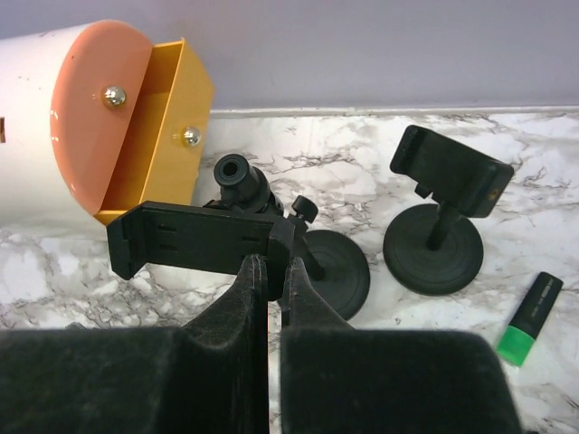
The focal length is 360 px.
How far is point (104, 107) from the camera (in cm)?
33.7
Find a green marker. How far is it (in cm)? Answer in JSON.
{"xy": [516, 344], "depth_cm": 36.0}
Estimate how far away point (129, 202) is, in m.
0.362
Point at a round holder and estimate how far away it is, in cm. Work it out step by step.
Position in the image: (441, 271)
Opposite edges: (386, 231), (478, 271)
Size in pixels = √((478 − 386)² + (271 − 231)²) = 100 px
Physical size ≈ 11.1 cm
Distance from the camera = focal length × physical size ÷ size in pixels = 360 × 11.1 ÷ 100 = 40.0 cm
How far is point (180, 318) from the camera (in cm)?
46.4
